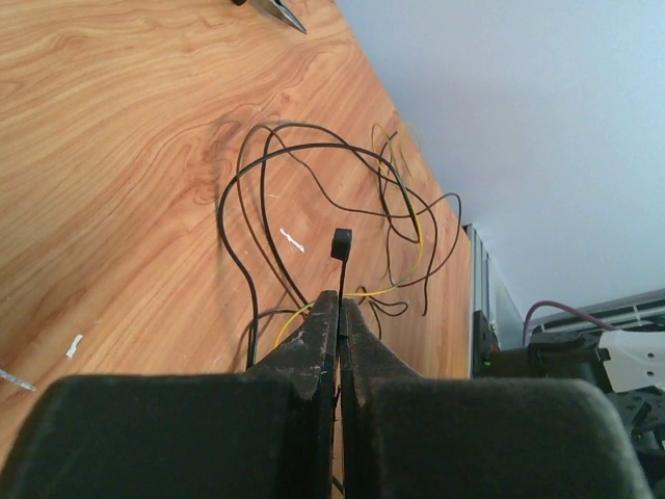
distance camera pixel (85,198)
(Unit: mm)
approx. 175 mm
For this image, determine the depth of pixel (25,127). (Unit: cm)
approx. 16.4 cm
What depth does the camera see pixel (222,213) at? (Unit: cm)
approx. 24.0 cm
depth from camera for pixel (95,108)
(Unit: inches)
approx. 7.6 in
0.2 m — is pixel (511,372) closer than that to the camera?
no
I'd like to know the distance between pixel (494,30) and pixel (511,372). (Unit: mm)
approx. 452 mm
